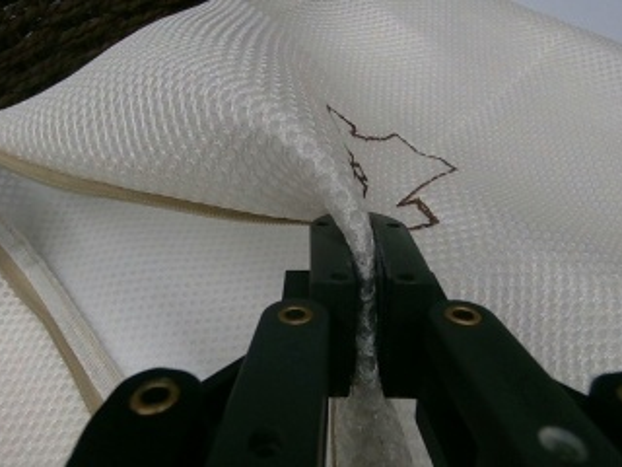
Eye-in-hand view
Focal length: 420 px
In this photo, of point (593, 104) and point (53, 181), the more distant one is point (593, 104).
Seen from the camera, point (241, 285) lies at a depth of 0.153 meters.
Between point (593, 104) and point (346, 251), the distance is 0.205 meters.
From where the picture was taken, point (278, 339) is about 0.067 meters away.
The z-distance from the camera to point (346, 251) is 0.092 meters.
